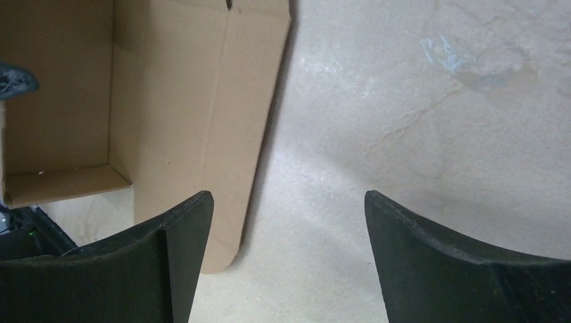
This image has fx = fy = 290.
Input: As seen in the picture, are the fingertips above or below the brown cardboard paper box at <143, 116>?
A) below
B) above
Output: A
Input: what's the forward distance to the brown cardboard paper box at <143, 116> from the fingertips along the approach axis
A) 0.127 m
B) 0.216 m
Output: A
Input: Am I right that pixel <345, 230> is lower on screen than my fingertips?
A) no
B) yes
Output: B
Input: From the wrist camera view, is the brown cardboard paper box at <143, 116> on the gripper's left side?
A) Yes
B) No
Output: A
